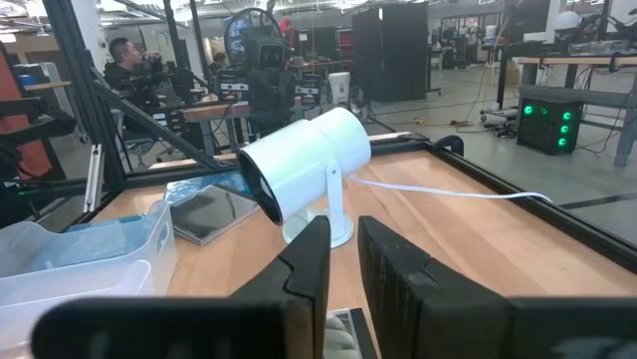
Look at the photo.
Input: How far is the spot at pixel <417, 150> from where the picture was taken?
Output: 81.2 cm
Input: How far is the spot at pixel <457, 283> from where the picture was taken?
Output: 6.3 cm
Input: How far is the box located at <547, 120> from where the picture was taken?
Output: 311.9 cm
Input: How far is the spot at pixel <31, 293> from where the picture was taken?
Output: 29.6 cm
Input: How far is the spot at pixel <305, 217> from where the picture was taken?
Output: 51.2 cm
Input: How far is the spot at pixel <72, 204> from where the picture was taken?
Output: 73.9 cm
